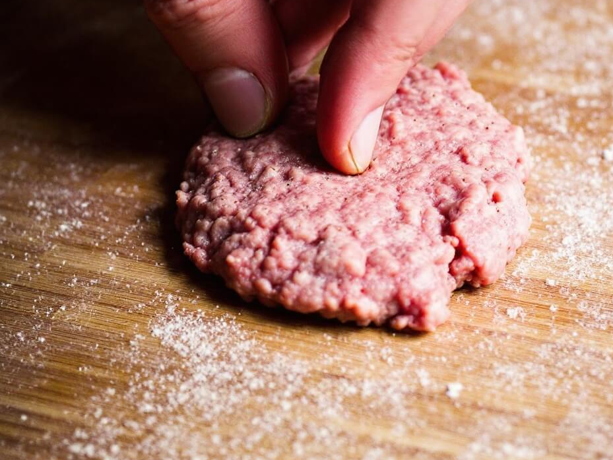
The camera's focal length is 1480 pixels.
Q: Jaw opening for the raw ground meat patty? Use millimeters.
A: approximately 68 millimeters
